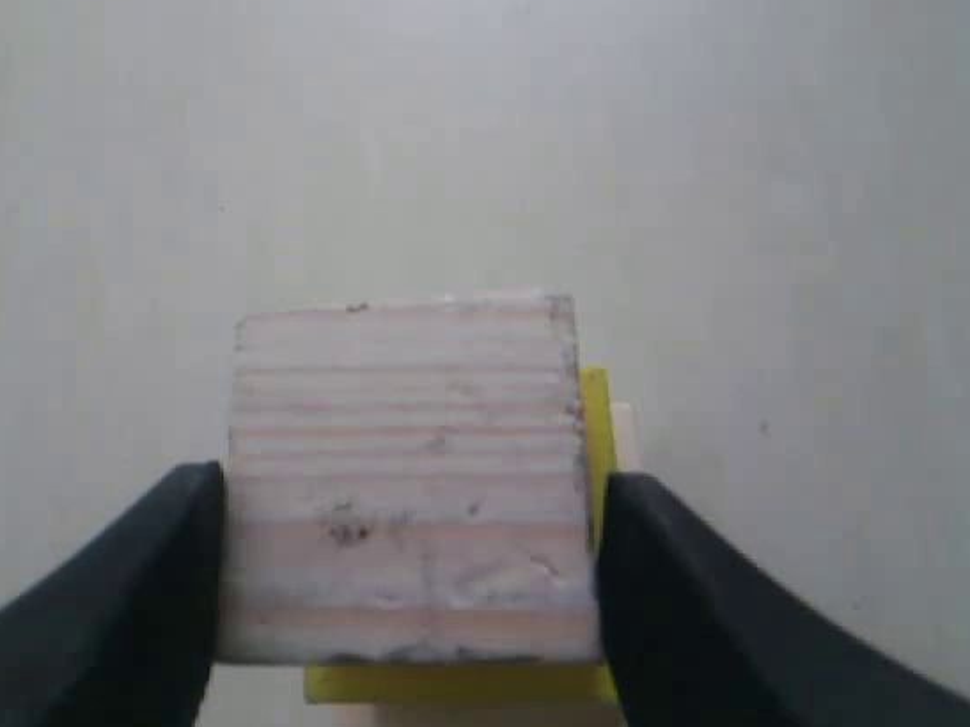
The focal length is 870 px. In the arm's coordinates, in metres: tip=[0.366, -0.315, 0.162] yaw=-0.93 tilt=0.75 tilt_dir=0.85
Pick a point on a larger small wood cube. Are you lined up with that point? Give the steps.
Larger small wood cube: at (410, 486)
Spot straight below the gripper: (425, 533)
Error right in the image ≈ -0.001 m
Error up in the image ≈ 0.005 m
Image right, in the arm's axes = (cos(yaw), sin(yaw)) = (cos(-0.93), sin(-0.93)) = (0.598, -0.802)
Image up, in the arm's axes = (-sin(yaw), cos(yaw)) = (0.802, 0.598)
Move = error right · image right + error up · image up = -0.001 · (0.598, -0.802) + 0.005 · (0.802, 0.598) = (0.003, 0.004) m
Target = tip + move = (0.366, -0.315) + (0.003, 0.004) = (0.369, -0.311) m
Distance to move = √(0.003² + 0.004²) = 0.005 m
Lined up (within 0.02 m)? 0.005 < 0.02, so yes
